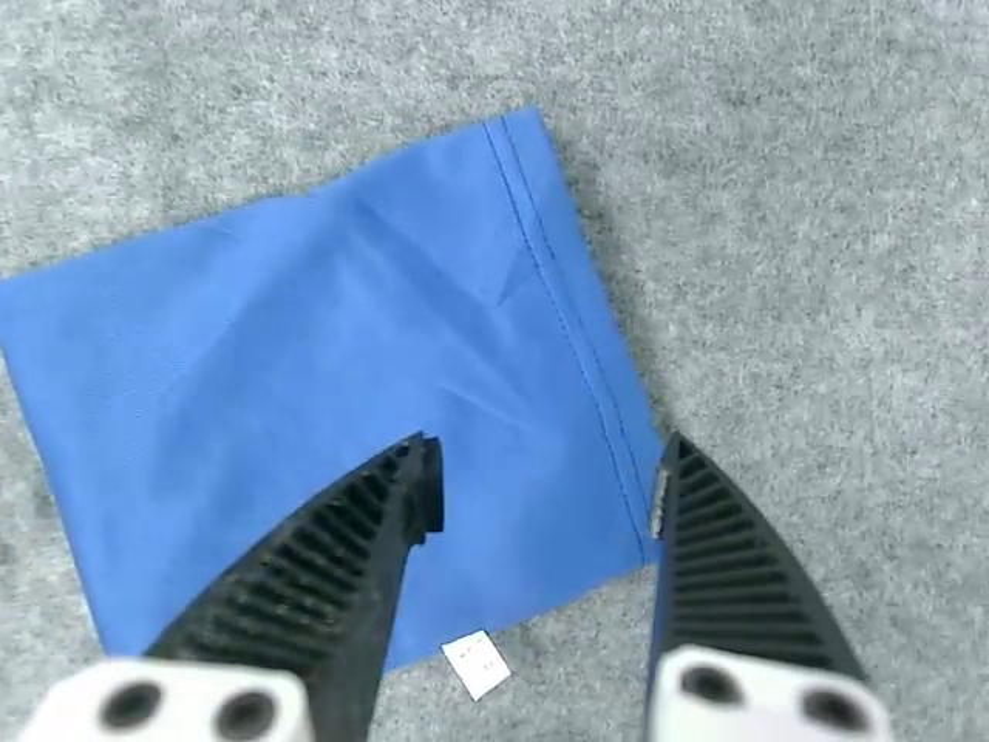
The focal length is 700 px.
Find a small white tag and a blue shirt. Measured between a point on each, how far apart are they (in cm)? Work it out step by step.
Small white tag: at (475, 663), depth ≈ 22.0 cm
Blue shirt: at (309, 354), depth ≈ 21.4 cm
Gap across the image ≈ 10.9 cm
Depth gap = 22.0 - 21.4 = 0.6 cm
Distance = √(gap across the image² + depth gap²) = √(10.9² + 0.6²) = 10.9 cm
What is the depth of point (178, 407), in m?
0.212
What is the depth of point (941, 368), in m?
0.254
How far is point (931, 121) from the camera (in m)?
0.249
